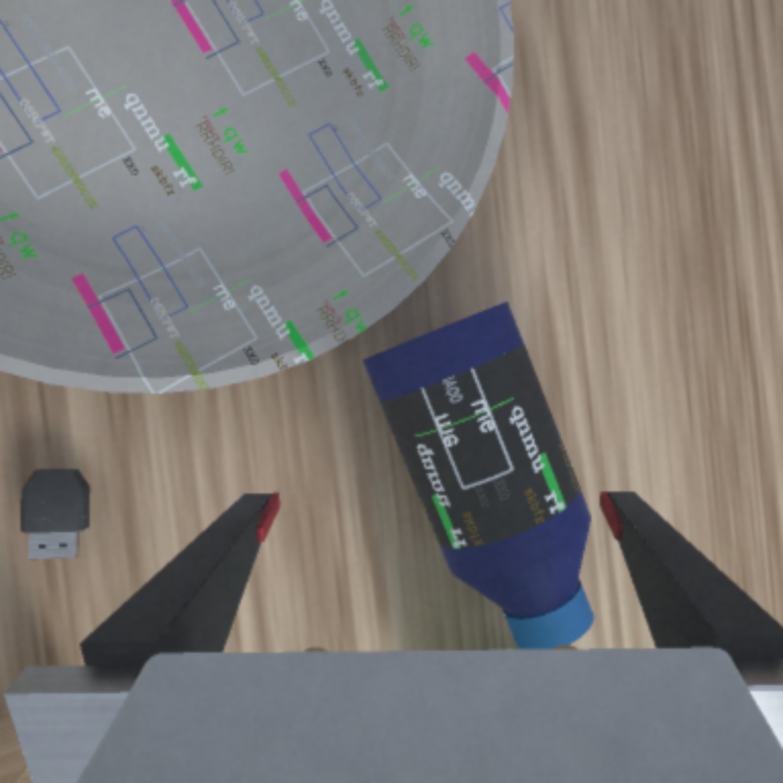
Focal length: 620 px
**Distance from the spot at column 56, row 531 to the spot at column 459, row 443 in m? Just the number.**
0.14

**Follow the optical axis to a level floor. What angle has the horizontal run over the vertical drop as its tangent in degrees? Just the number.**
7

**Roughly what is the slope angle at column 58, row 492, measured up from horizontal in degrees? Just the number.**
4

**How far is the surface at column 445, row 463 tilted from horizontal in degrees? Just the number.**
40

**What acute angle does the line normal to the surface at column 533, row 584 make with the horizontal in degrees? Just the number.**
55

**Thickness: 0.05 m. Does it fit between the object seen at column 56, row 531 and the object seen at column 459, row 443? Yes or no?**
yes

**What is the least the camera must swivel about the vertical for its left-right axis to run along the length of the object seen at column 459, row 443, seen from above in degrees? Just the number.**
67

